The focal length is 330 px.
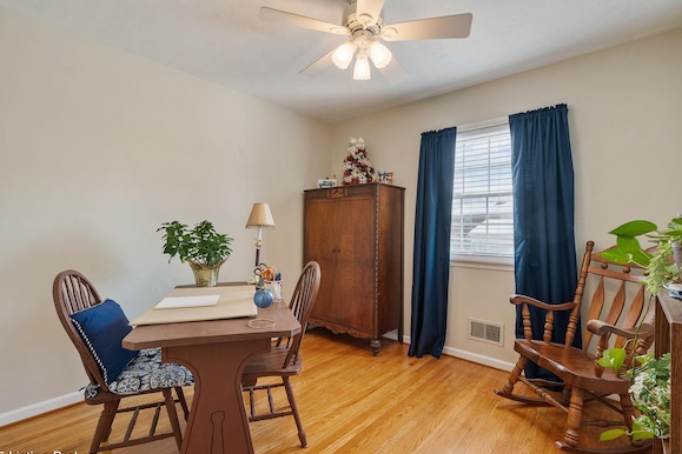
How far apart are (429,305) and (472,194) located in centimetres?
107

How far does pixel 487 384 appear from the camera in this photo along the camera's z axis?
2.45m

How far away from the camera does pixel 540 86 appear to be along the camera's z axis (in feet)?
8.43

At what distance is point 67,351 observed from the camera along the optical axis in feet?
7.03

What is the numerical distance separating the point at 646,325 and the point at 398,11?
214cm

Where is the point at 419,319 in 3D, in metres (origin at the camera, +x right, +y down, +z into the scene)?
(0.74, 0.87, 3.05)

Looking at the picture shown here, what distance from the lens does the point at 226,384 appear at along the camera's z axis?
4.46 feet

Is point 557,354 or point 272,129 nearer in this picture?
point 557,354

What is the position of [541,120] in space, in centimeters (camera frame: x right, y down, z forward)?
(152, -81, 249)

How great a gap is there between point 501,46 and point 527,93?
0.55 metres

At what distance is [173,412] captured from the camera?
1.50 m

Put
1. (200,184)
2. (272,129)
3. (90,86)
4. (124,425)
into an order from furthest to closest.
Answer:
(272,129) → (200,184) → (90,86) → (124,425)

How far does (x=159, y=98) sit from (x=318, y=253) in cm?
199

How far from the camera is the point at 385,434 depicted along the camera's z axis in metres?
1.84

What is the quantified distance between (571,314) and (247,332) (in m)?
2.14

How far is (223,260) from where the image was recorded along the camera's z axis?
7.84ft

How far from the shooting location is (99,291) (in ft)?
7.42

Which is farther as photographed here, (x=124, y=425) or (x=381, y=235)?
(x=381, y=235)

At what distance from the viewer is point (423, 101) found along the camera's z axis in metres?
3.22

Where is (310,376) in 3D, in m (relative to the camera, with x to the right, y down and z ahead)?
(-0.24, 1.18, 2.53)

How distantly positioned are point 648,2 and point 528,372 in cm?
246

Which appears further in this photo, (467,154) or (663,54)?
(467,154)

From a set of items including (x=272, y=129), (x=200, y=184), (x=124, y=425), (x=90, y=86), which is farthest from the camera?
(x=272, y=129)
